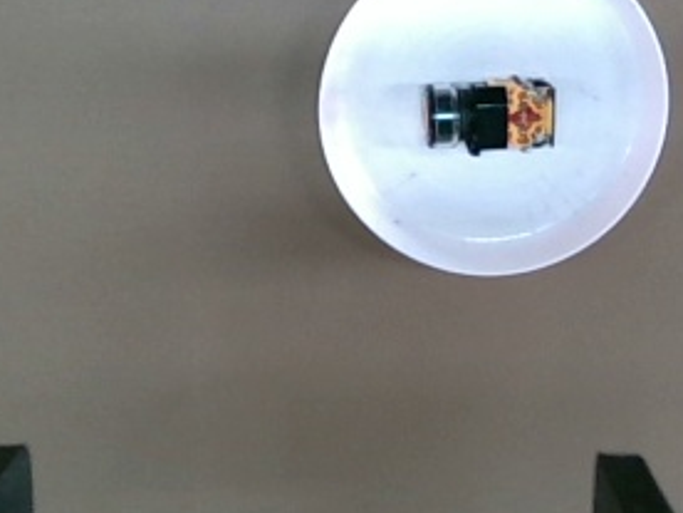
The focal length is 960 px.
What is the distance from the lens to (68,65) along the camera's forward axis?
513 mm

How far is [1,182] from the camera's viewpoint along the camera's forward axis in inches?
21.13

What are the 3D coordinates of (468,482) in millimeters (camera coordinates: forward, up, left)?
(596, -134, -77)

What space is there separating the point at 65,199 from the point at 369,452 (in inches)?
9.08

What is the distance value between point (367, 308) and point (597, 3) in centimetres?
21.3

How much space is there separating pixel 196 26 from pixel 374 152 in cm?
11.8

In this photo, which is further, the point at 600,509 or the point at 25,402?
the point at 25,402

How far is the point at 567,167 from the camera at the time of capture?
0.526m

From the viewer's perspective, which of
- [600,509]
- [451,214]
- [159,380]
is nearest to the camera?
[600,509]

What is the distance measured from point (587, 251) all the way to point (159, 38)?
0.872 ft

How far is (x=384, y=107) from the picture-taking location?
0.516 m

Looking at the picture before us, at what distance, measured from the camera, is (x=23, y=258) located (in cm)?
55.2

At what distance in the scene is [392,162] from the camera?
526 mm

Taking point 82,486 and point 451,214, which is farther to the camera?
point 82,486

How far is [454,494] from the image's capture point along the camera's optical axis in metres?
0.599

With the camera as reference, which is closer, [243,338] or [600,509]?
[600,509]

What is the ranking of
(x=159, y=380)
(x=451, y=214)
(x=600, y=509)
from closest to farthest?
(x=600, y=509), (x=451, y=214), (x=159, y=380)

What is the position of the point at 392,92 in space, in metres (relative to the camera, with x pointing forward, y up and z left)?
(0.512, 0.089, -0.028)

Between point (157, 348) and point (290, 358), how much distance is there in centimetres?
7.7

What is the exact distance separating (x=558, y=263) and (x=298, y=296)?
0.149 m

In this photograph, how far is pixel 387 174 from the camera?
1.735ft

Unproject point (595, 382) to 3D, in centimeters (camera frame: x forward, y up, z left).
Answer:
(57.1, -7.3, -15.0)

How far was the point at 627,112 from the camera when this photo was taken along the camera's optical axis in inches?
20.09
